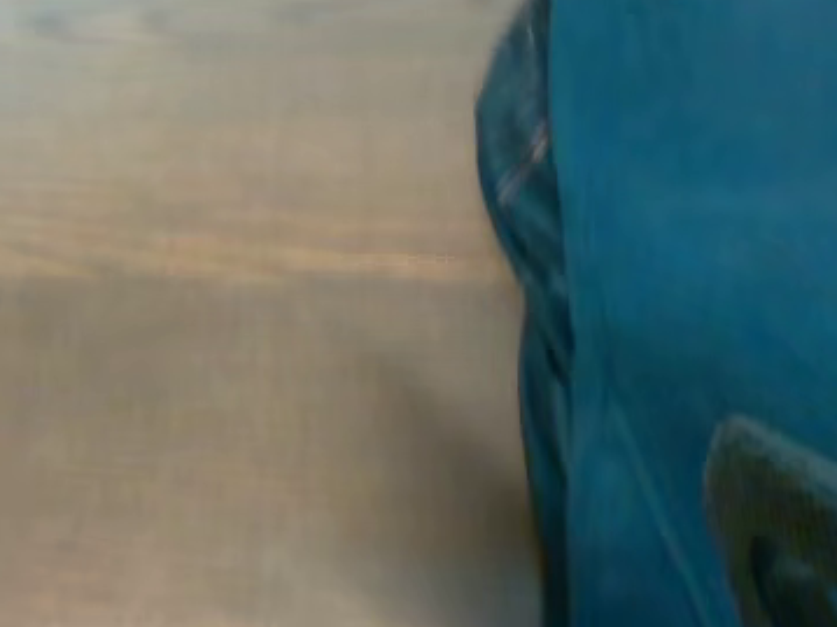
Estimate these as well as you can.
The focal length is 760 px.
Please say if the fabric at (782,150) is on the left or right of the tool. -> Right
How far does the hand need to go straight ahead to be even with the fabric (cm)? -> 26.5 centimetres
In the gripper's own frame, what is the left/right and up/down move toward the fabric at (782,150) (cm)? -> Right: 21.4 centimetres, down: 5.2 centimetres
